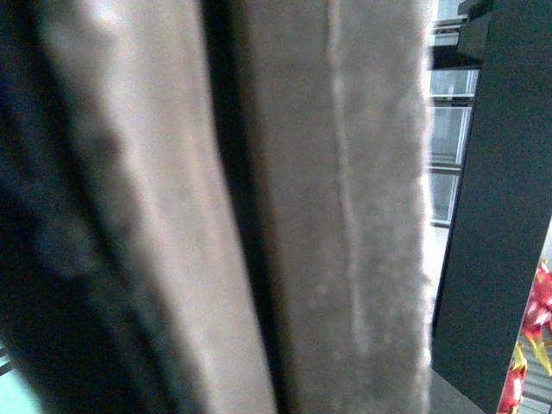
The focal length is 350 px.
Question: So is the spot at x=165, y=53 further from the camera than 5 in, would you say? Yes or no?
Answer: No

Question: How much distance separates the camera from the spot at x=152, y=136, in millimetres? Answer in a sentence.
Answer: The estimated depth of the spot at x=152, y=136 from the camera is 59 mm.

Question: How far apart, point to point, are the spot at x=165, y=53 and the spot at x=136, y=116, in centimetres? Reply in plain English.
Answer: Straight-line distance, the spot at x=165, y=53 to the spot at x=136, y=116: 1.2 cm.

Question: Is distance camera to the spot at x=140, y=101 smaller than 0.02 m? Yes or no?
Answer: No

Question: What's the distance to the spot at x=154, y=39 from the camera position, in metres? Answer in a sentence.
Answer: From the lens, the spot at x=154, y=39 is about 0.056 m away.

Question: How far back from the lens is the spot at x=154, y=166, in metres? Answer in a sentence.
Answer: The estimated depth of the spot at x=154, y=166 from the camera is 0.061 m.

